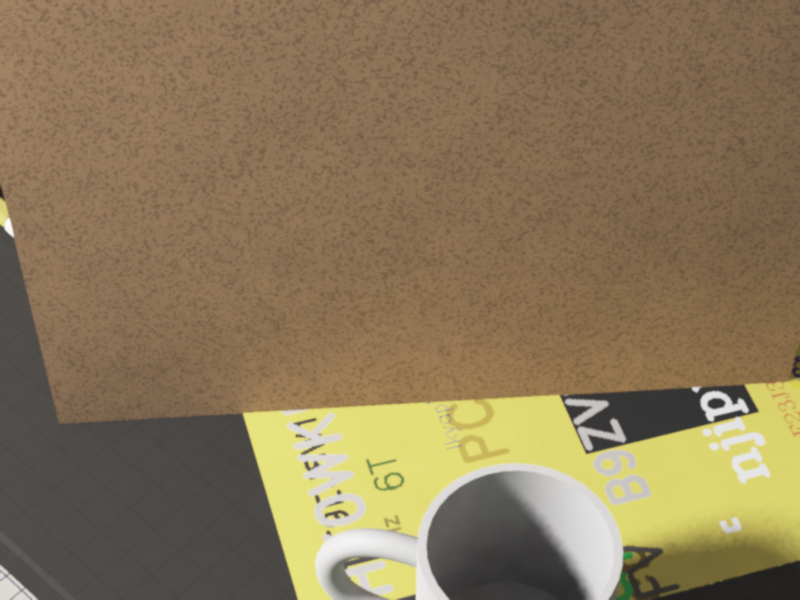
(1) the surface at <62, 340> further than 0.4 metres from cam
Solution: yes
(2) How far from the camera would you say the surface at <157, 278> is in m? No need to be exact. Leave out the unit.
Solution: 0.64
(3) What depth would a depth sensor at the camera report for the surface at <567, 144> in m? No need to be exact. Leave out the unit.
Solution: 0.60
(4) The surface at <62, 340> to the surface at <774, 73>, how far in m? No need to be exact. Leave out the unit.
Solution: 0.28
